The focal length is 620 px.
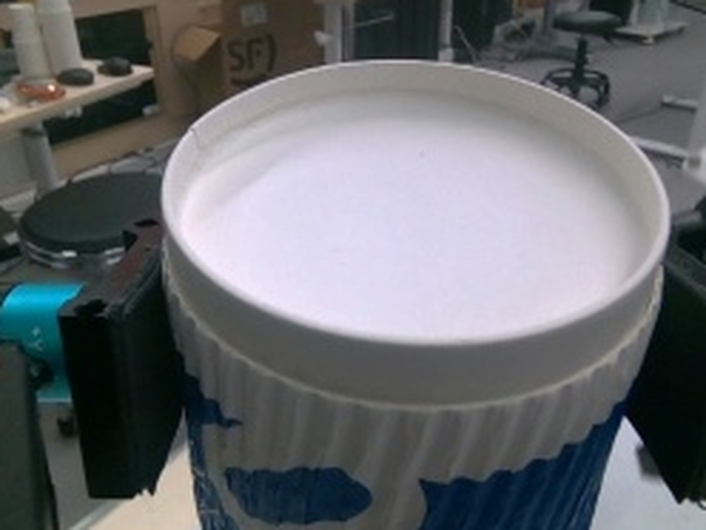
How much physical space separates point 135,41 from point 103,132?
1.372 feet

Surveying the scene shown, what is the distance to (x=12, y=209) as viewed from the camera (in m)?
2.203

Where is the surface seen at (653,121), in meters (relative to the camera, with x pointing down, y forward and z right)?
(-0.728, 3.123, 1.515)

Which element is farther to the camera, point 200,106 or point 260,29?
point 200,106

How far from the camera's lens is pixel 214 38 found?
2484 mm

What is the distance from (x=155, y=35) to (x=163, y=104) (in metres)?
0.302

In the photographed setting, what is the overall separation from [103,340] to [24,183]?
1.994m

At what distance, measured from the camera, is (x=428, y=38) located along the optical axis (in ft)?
4.471

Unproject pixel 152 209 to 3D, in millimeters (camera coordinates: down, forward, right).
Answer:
(-104, 1144, -376)

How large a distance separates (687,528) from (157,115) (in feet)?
8.965

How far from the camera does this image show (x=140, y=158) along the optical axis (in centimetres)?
269.5

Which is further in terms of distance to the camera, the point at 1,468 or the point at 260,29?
the point at 260,29

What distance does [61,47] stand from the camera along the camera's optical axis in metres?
1.475

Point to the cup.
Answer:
[417,326]

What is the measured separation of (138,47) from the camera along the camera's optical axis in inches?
103.40

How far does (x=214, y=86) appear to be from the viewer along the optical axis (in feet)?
8.807

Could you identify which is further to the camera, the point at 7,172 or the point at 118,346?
the point at 7,172

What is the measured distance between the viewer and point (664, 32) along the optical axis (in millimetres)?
4779
